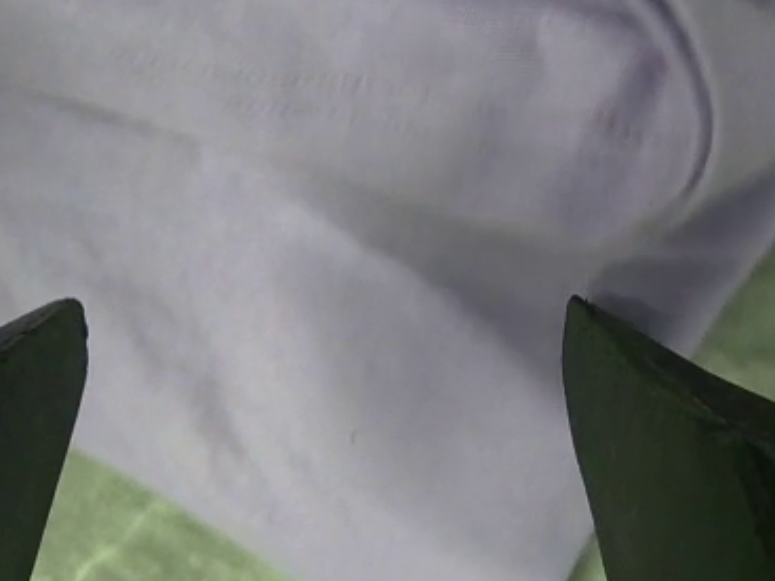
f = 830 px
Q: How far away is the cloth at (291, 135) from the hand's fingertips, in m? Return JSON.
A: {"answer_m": 0.037}
